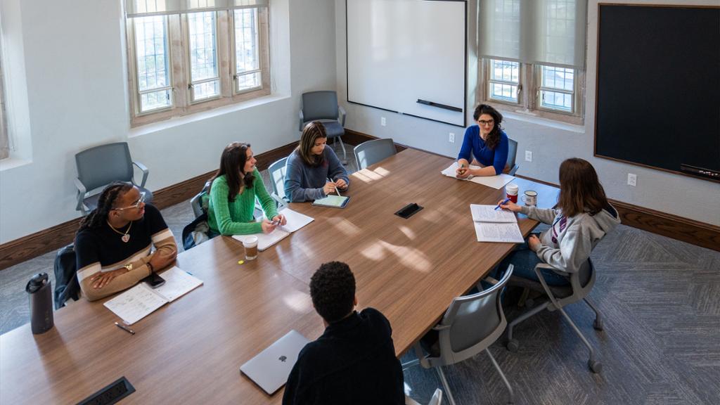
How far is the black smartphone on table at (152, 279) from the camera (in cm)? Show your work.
Edges: (148, 275), (161, 285)
True span ≈ 8.9 cm
Apparent span = √((161 − 148)² + (285 − 275)²) = 16 px
Focal length ≈ 620 px
Distance = focal length × true span ÷ apparent span = 620 × 8.9 ÷ 16 = 344.9 cm
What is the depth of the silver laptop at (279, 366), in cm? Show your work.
Edges: (253, 383), (309, 340)
True span ≈ 31.1 cm
Apparent span = √((309 − 253)² + (383 − 340)²) = 71 px
Distance = focal length × true span ÷ apparent span = 620 × 31.1 ÷ 71 = 271.6 cm
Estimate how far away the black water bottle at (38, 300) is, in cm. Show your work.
Edges: (36, 274), (44, 332)
True span ≈ 27.8 cm
Apparent span = √((44 − 36)² + (332 − 274)²) = 59 px
Distance = focal length × true span ÷ apparent span = 620 × 27.8 ÷ 59 = 292.1 cm
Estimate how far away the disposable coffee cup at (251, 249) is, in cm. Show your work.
Edges: (250, 235), (252, 260)
True span ≈ 14.3 cm
Apparent span = √((252 − 250)² + (260 − 235)²) = 25 px
Distance = focal length × true span ÷ apparent span = 620 × 14.3 ÷ 25 = 354.6 cm
